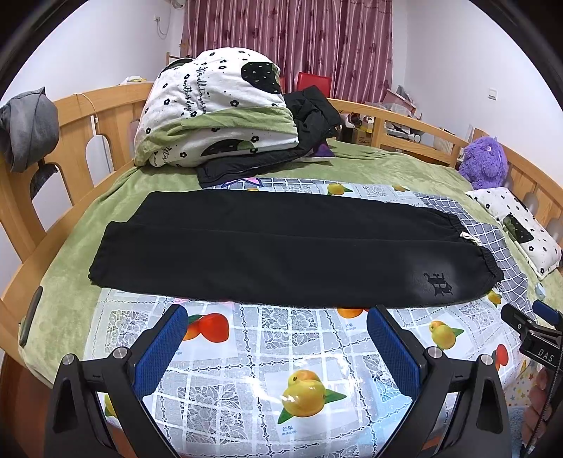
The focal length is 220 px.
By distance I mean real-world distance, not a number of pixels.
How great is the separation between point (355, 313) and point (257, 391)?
0.19 m

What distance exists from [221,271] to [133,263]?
0.569ft

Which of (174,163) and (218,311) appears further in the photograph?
(174,163)

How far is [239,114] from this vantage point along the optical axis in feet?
1.91

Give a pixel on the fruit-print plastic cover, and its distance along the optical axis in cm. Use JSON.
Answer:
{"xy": [310, 352], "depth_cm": 25.8}

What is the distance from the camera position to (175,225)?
432mm

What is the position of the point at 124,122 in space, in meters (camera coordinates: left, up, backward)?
(0.604, 0.483, -0.590)

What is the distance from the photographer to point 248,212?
0.48 m

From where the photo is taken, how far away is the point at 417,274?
1.121 ft

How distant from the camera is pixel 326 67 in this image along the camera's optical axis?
1.71 m

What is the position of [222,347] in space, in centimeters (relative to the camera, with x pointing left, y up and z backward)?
(7.2, -13.5, -25.6)

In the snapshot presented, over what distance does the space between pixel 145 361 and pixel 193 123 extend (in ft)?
2.30

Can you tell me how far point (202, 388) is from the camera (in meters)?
0.21

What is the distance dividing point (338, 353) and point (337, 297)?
0.304 feet

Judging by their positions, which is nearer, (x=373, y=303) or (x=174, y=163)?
(x=373, y=303)

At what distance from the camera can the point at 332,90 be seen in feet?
6.23

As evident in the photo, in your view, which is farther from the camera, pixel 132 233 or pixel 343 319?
pixel 132 233

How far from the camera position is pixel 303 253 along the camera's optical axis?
37.8cm
